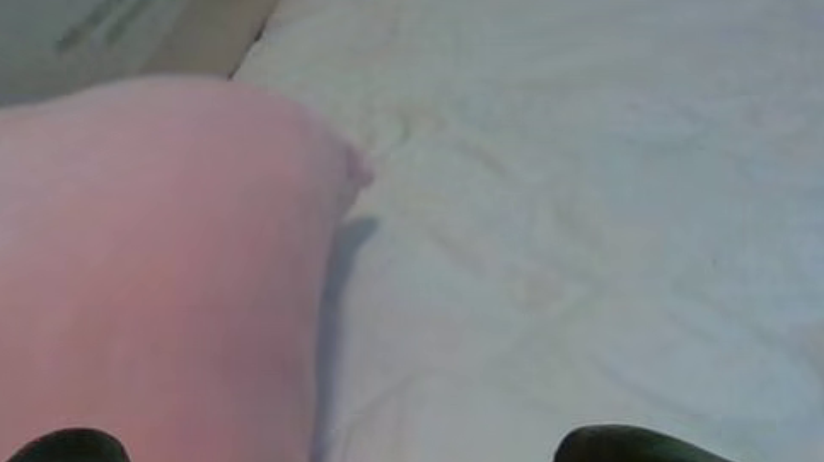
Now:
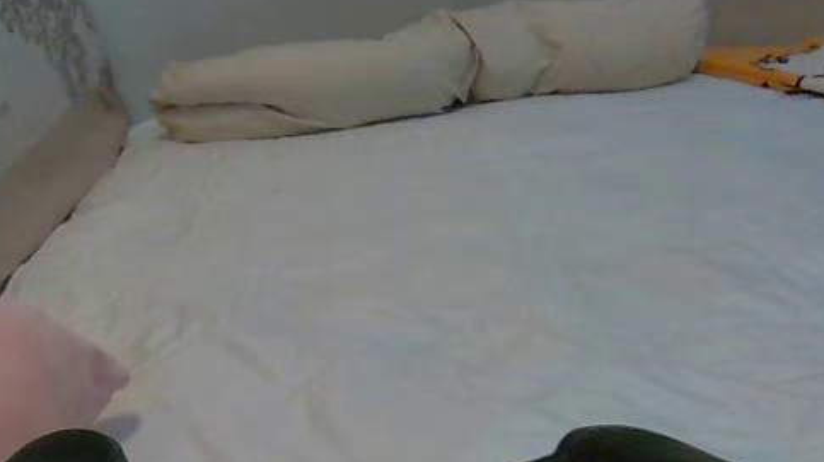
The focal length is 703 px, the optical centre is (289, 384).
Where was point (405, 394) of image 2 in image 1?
[665, 190]
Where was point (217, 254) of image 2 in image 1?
[429, 59]
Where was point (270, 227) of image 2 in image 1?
[485, 26]
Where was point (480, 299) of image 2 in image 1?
[752, 84]
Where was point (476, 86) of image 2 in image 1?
out of view
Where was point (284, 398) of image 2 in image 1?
[526, 198]
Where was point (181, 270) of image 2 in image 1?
[393, 77]
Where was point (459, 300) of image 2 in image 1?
[725, 88]
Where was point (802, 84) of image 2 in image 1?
out of view
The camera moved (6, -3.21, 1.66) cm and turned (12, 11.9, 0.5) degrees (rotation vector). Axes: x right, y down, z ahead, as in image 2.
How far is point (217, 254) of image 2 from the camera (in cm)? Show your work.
Same point in image 1: (429, 59)
Lens distortion: small
With the camera's turn undone = (429, 59) rotated by (-12, -11.9, -0.5) degrees = (274, 228)
Shift in x = 274 - 217 = 57 px
Pixels from centre = 274 - 289 = -15 px
Depth = (focal length * move right - pixels from centre * move ahead) / shift = (703 * 6 - (-15) * 1.66) / 57 = (4218 - (-24.9)) / 57 = 4242.9 / 57 = 74.4 cm
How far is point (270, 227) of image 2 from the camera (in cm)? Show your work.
Same point in image 1: (485, 26)
Lens distortion: small
With the camera's turn undone = (485, 26) rotated by (-12, -11.9, -0.5) degrees = (323, 204)
Shift in x = 323 - 270 = 53 px
Pixels from centre = 323 - 289 = 34 px
Depth = (focal length * move right - pixels from centre * move ahead) / shift = (703 * 6 - 34 * 1.66) / 53 = (4218 - 56.44) / 53 = 4161.56 / 53 = 78.5 cm
